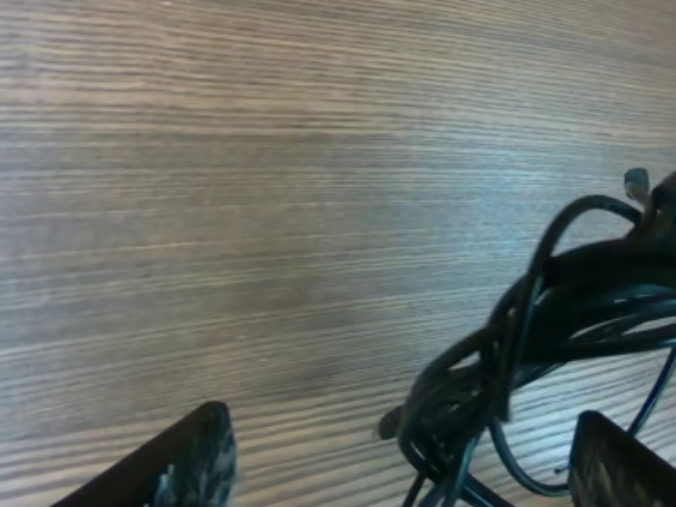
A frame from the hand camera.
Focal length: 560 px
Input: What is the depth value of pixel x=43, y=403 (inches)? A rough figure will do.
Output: Pixel x=43, y=403 sits about 9 in away.
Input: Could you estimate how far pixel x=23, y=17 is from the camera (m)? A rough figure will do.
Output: I'd estimate 0.21 m.
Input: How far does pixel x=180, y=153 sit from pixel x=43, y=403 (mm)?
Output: 111 mm
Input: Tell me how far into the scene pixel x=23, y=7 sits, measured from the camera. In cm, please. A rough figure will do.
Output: Estimated at 21 cm.
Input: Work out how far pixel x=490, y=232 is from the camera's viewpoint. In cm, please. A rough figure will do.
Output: The depth is 30 cm.
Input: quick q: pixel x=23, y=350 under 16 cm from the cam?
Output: nope
